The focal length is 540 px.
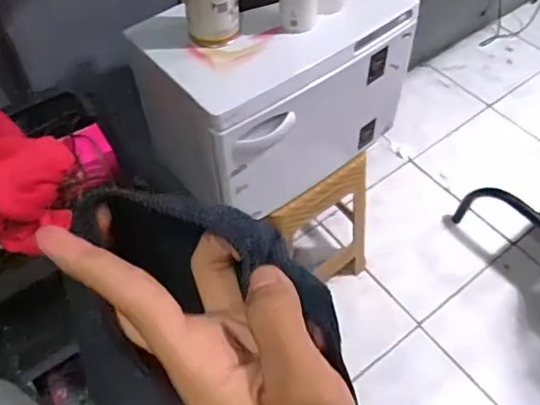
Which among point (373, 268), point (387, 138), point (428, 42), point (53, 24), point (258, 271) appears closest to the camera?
point (258, 271)

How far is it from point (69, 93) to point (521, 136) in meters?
1.46

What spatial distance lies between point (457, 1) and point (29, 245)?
1615 millimetres

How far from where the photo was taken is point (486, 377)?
134.7 centimetres

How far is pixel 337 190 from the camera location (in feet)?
3.81

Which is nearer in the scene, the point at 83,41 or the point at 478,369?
the point at 83,41

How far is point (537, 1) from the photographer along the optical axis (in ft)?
6.82

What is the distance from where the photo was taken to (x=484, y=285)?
1.44m

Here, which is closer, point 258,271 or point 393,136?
point 258,271

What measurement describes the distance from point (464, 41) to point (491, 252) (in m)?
0.95

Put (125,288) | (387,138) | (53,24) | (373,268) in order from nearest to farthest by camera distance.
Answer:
(125,288) < (53,24) < (373,268) < (387,138)

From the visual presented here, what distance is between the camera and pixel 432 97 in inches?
76.41

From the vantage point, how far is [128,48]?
0.94m

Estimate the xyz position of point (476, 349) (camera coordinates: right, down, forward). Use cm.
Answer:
(51.9, 36.8, 137.3)

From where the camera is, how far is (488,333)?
1376mm

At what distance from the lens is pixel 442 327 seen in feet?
4.66

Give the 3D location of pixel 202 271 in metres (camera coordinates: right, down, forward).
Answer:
(-0.031, 0.031, 0.244)

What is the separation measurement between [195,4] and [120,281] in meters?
0.70

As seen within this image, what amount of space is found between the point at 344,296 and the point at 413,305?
0.654 ft

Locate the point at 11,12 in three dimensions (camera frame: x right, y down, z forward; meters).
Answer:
(-0.418, -0.307, 0.848)

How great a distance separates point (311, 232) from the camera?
61.19 inches

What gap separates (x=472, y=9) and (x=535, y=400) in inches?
53.33

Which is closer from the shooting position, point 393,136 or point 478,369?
point 478,369
